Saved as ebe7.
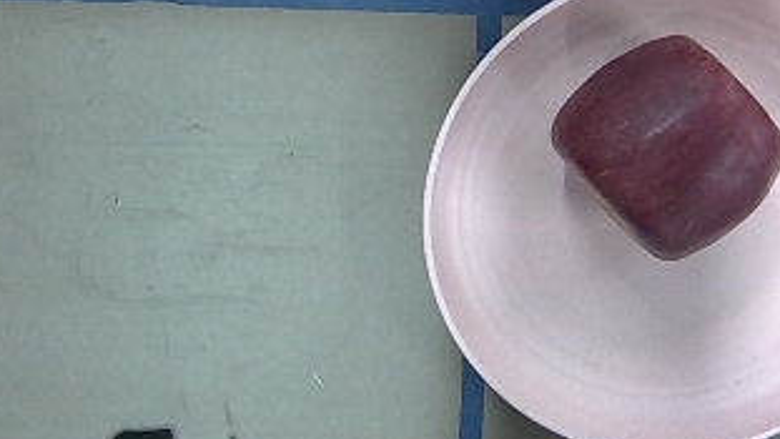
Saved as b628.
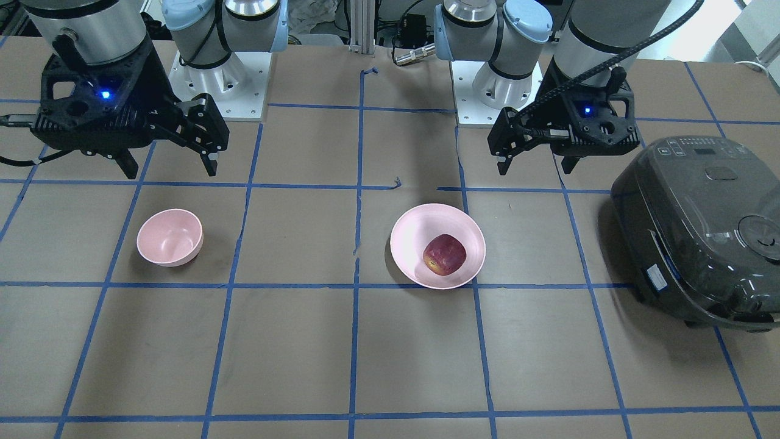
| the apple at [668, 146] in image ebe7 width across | 74 mm. |
